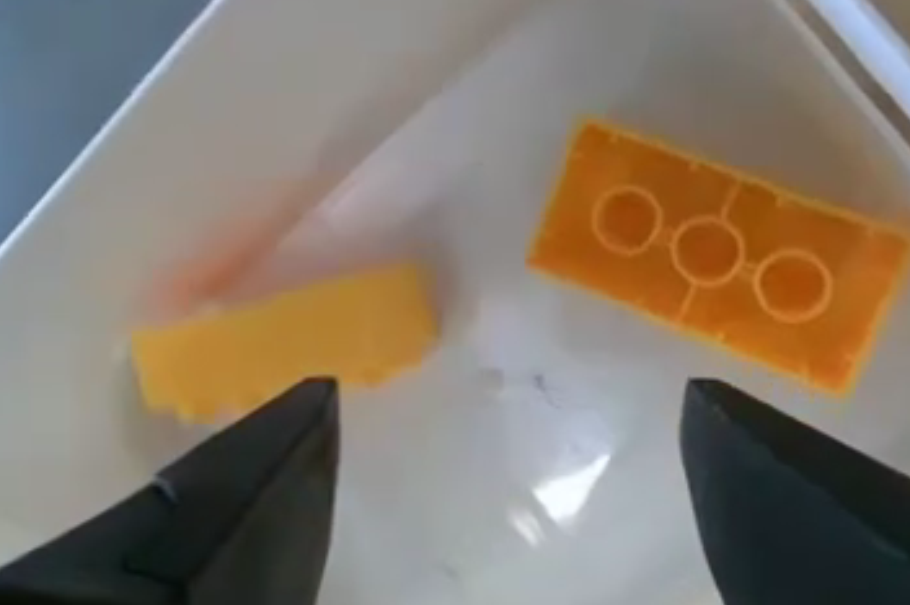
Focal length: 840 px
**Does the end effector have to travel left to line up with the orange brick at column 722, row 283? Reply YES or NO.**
NO

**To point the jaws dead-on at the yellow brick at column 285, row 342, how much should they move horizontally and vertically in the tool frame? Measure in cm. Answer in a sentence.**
The sideways and vertical offset from the gripper's axis to the yellow brick at column 285, row 342 is 4.6 cm to the left and 2.1 cm down.

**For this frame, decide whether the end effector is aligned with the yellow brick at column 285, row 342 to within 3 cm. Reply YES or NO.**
NO

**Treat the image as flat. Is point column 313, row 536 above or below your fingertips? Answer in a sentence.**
In the image, point column 313, row 536 is below the fingertips.

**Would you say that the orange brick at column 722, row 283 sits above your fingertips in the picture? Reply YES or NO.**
YES.

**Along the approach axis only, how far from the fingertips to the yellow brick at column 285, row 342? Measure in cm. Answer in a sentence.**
The gripper's remaining advance to be level with the yellow brick at column 285, row 342 is 7.2 cm.

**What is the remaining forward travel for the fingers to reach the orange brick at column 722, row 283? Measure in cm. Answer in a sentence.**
Looking down the gripper's axis, the fingertips are behind the orange brick at column 722, row 283 by 5.0 cm.

